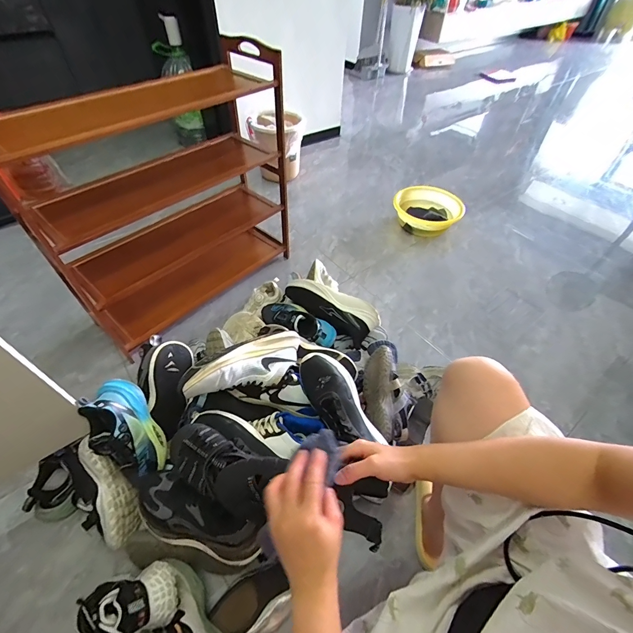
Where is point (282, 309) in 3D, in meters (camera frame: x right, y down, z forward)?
(-0.095, -0.020, 0.942)

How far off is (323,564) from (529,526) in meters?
0.279

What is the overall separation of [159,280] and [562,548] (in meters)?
1.140

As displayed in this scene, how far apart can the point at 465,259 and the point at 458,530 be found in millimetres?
1057

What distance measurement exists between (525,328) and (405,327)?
1.281 ft

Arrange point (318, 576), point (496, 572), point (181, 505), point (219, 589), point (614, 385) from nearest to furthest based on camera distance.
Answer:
point (318, 576), point (496, 572), point (181, 505), point (219, 589), point (614, 385)

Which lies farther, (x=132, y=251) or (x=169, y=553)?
(x=132, y=251)

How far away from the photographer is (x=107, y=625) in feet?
1.708

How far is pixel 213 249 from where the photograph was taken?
117.4cm

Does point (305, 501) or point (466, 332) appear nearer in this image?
point (305, 501)

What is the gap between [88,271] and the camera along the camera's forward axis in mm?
931

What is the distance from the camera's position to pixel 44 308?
3.579 ft

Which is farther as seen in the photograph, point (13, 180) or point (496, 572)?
point (13, 180)

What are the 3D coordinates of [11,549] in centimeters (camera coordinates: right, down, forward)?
(-62.8, 47.9, 68.2)

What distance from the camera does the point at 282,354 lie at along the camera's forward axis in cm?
75.7

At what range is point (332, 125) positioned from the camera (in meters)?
1.937

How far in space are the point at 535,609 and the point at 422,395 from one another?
54.7 centimetres

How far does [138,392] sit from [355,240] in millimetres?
959

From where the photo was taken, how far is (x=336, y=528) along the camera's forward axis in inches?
14.24

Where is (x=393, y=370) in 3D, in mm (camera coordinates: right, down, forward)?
(189, 131, 808)

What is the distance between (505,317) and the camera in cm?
111.7

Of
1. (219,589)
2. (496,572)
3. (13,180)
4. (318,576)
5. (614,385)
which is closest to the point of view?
(318,576)

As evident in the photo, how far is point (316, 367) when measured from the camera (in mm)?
692
